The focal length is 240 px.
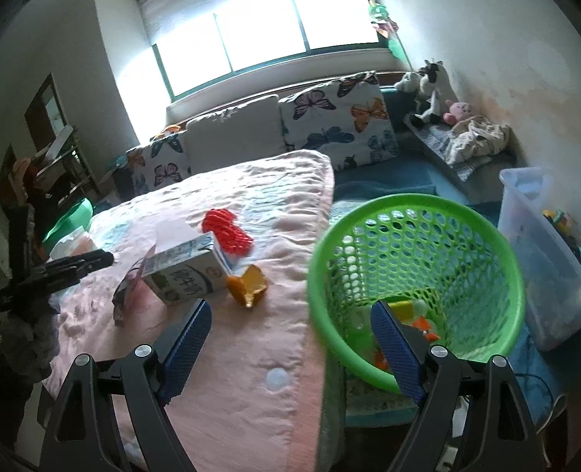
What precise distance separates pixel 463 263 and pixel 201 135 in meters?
1.330

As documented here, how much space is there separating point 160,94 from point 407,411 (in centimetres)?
256.5

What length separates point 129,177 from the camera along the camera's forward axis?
55.55 inches

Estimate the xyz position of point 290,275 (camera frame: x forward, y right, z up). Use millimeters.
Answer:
(276, 0, -46)

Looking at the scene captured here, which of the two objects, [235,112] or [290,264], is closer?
[290,264]

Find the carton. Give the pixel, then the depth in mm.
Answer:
[185, 276], 263 mm

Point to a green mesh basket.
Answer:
(416, 276)

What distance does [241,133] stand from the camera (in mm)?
1145

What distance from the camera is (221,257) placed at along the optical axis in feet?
0.916

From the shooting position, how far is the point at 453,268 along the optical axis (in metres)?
0.312

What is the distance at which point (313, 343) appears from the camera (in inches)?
8.06

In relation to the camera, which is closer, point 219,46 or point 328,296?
point 328,296

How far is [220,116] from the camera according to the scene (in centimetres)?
114.4

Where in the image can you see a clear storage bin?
[546,253]

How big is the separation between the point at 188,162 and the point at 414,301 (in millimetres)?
1346

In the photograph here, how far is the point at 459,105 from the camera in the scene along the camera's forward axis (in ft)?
2.397

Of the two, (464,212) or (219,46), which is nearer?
(464,212)

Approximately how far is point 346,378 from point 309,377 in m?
0.245

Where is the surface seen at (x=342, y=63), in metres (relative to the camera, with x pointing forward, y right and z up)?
(1.488, 0.410, 1.377)

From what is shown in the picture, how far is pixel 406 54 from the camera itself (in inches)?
40.60
